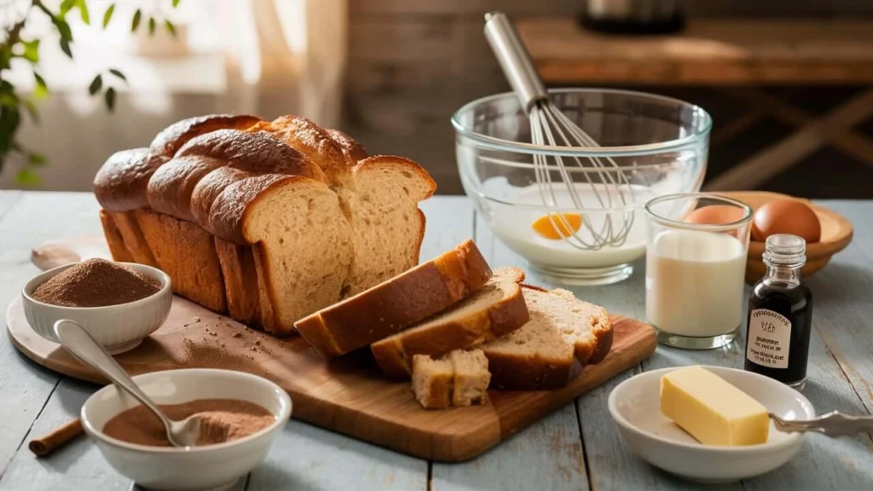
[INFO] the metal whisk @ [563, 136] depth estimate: 120 centimetres
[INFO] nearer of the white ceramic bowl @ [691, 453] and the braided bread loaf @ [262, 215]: the white ceramic bowl
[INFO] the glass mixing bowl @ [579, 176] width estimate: 19 centimetres
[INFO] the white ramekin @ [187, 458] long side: 11 centimetres
